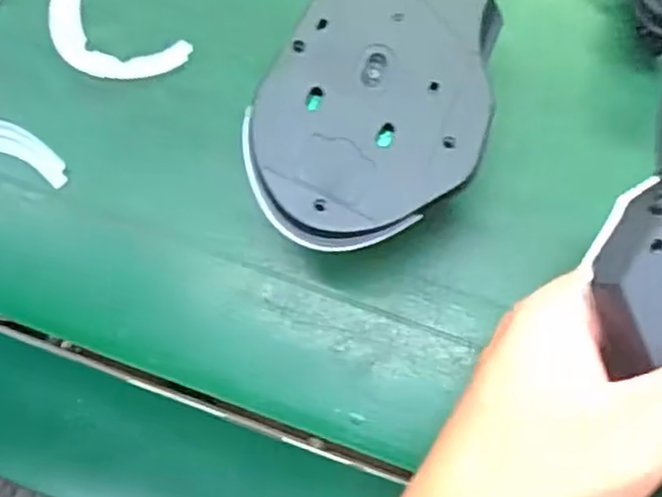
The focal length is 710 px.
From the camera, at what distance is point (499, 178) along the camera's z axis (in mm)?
281

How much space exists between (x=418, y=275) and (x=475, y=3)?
0.097 m

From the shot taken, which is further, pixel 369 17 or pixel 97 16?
pixel 97 16

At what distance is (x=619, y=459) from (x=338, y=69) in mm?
156

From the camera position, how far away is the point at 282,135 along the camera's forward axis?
0.246 m

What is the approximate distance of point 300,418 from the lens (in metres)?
0.264

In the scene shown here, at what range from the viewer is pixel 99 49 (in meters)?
0.325

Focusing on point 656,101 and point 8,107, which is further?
point 8,107

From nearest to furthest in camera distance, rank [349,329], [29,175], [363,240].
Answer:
[363,240] < [349,329] < [29,175]

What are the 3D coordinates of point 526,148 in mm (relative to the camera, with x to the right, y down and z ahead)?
(78, -39, 285)

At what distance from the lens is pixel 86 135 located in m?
0.314

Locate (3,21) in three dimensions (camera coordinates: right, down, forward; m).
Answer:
(-0.137, -0.093, 0.336)

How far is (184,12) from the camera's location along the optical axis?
32.6 centimetres

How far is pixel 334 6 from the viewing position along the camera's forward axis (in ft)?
0.846

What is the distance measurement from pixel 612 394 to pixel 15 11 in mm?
293

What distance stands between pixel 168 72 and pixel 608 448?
23.3cm

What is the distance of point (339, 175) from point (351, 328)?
0.061 meters

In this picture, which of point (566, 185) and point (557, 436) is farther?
point (566, 185)

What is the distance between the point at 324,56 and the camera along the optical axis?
0.254 m

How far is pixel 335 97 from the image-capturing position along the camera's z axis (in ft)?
0.824

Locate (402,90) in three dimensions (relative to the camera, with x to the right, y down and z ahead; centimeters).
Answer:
(2.5, -5.2, 25.2)

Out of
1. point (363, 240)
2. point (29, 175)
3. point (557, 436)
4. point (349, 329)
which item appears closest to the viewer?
point (557, 436)
